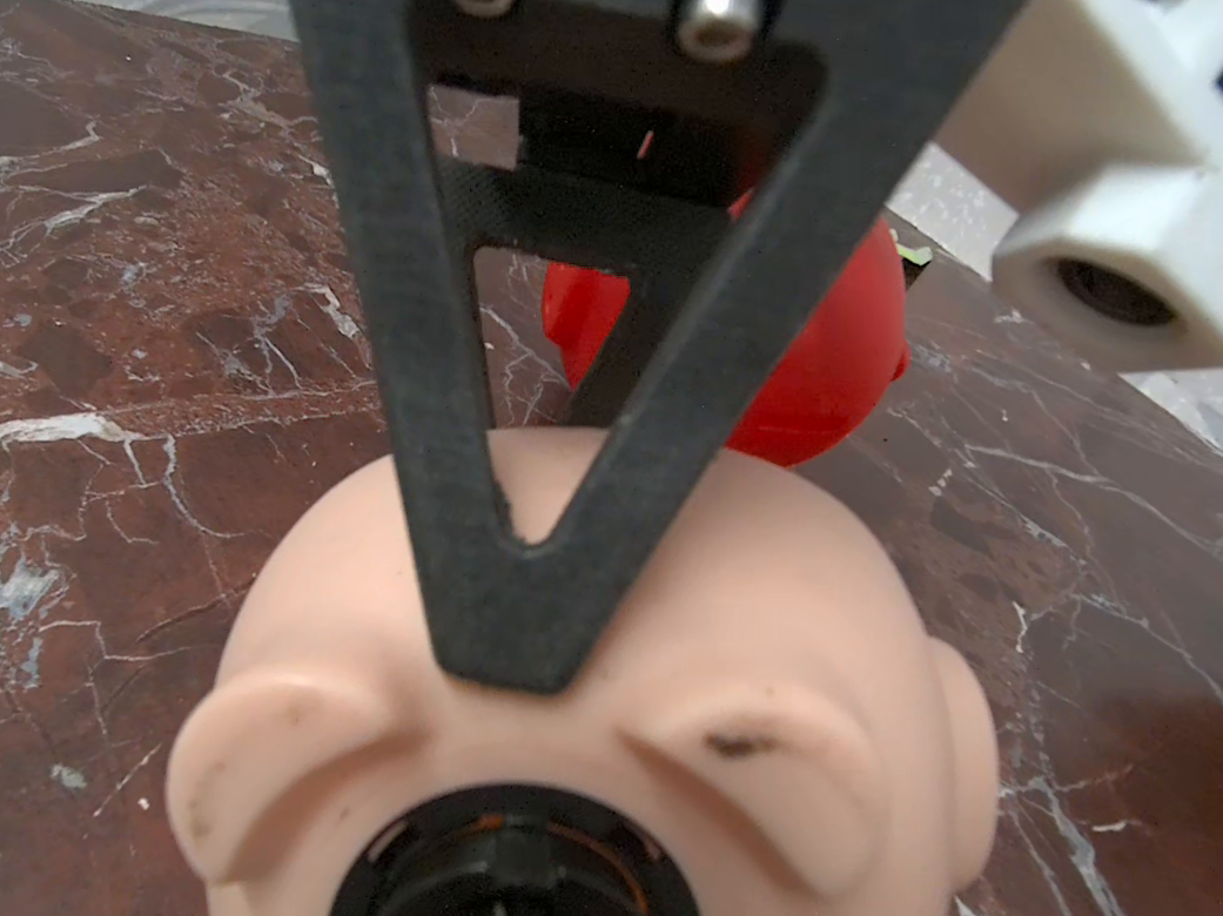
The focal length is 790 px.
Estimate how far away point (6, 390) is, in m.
0.233
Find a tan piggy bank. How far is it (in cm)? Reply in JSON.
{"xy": [767, 719], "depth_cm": 7.5}
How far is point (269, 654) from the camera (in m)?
0.084
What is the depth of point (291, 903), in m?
0.088
